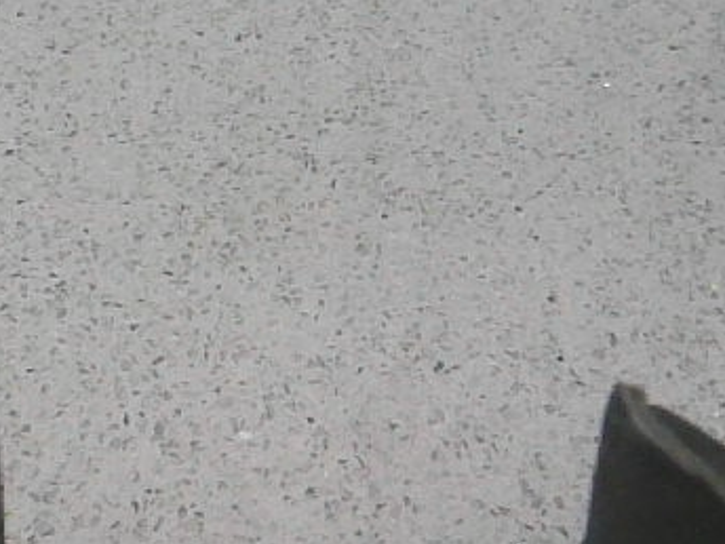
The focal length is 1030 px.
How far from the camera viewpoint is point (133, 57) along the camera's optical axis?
349mm

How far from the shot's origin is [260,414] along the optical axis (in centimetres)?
27.6

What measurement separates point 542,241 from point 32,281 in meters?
0.151

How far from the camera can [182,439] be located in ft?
0.886

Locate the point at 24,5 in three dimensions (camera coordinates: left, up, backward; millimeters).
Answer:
(121, 95, -361)

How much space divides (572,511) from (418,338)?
0.061 m

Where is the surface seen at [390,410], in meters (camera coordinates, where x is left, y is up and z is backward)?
(-0.007, -0.037, -0.279)

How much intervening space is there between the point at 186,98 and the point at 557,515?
0.176 m

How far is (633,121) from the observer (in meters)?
0.343

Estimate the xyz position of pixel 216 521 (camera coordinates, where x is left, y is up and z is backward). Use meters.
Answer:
(0.037, -0.062, -0.258)

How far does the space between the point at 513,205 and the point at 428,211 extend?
0.086 feet

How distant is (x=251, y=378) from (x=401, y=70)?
0.420 feet

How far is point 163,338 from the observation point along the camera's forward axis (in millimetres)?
287

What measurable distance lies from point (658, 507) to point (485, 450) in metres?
0.175

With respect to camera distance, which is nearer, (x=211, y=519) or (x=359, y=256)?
(x=211, y=519)

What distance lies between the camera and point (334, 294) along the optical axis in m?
0.299

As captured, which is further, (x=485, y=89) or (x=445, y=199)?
(x=485, y=89)

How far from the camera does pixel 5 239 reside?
303 mm

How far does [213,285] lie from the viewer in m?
0.298

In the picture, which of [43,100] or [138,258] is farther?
[43,100]

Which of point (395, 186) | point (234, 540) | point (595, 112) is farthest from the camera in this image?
point (595, 112)

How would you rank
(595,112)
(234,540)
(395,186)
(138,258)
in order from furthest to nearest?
(595,112), (395,186), (138,258), (234,540)

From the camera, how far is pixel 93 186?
31.6 centimetres
